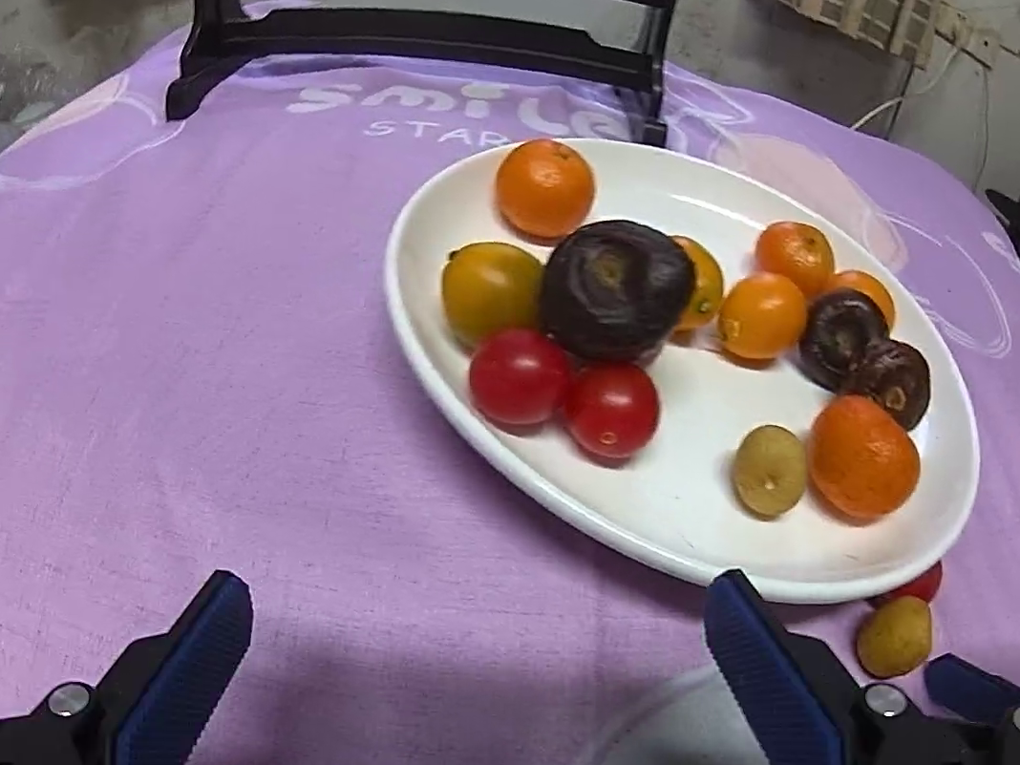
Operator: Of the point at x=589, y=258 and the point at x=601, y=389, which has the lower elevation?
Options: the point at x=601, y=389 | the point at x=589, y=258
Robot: the point at x=601, y=389
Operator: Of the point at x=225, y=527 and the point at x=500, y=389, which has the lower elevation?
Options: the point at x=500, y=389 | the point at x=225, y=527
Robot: the point at x=225, y=527
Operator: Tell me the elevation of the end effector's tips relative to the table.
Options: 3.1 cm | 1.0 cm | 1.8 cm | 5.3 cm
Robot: 3.1 cm
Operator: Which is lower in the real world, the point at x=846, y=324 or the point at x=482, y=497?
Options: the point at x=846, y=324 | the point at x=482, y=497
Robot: the point at x=482, y=497
